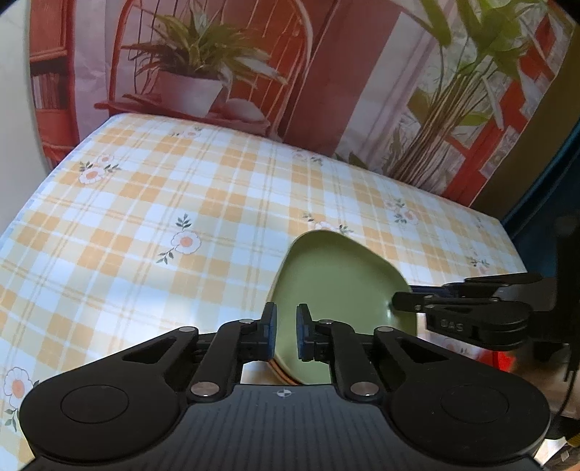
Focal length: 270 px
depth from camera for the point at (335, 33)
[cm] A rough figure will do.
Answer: 36 centimeters.
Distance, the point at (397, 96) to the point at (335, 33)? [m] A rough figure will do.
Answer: 0.17 meters.
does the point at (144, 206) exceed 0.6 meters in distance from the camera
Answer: Nope.
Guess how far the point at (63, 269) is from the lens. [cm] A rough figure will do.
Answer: 20 centimeters.
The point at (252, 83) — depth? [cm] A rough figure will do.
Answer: 46 centimeters.
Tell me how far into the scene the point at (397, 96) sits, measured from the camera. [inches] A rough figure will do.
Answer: 17 inches.
